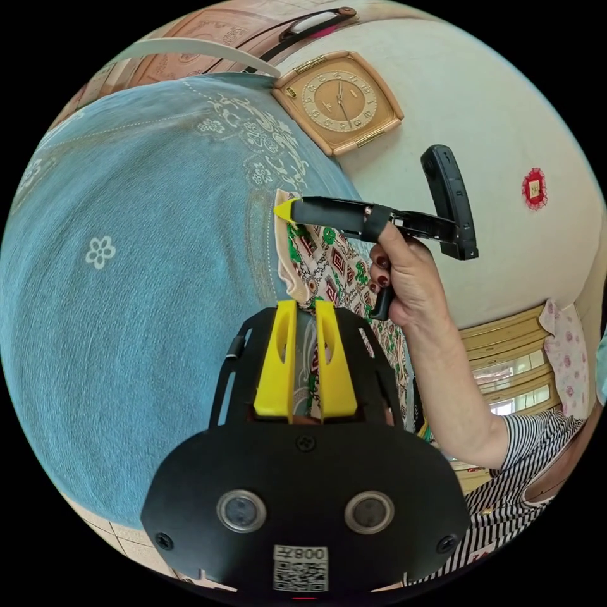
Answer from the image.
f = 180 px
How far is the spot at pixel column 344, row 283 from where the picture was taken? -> Approx. 34.1 centimeters
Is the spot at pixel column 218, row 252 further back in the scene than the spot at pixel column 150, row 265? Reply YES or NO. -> YES
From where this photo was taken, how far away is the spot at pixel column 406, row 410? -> Approx. 57.7 centimeters
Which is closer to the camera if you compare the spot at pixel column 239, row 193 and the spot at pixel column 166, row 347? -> The spot at pixel column 166, row 347
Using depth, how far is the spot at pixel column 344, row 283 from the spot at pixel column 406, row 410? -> Approx. 61.5 centimeters
